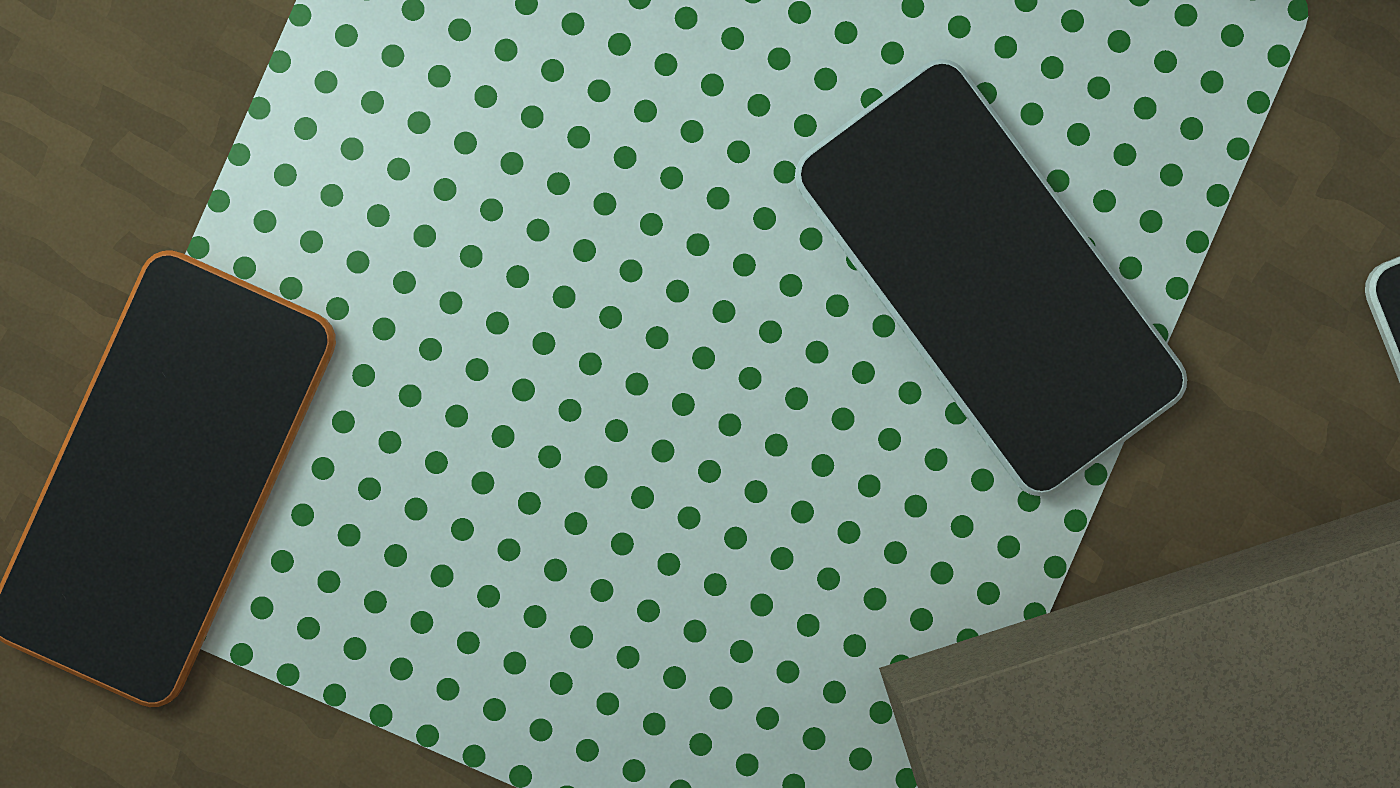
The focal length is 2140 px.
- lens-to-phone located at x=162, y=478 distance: 78.4 cm.
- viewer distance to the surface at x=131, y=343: 78.4 cm.
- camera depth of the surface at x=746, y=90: 79.3 cm.
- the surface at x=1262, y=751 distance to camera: 70.2 cm.
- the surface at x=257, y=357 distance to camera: 78.4 cm.
